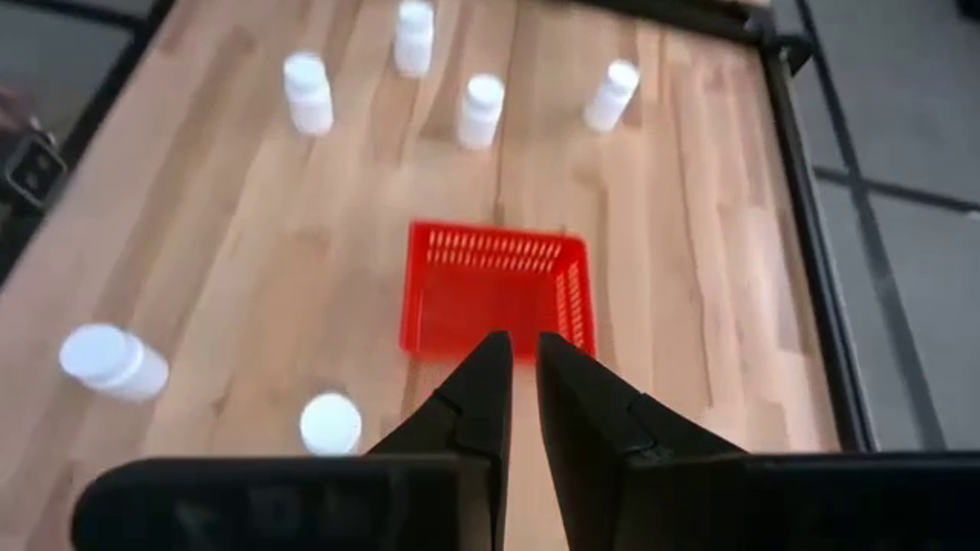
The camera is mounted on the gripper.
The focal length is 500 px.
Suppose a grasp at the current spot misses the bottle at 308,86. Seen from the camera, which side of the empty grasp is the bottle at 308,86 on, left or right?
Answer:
left
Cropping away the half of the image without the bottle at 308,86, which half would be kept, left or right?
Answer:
left
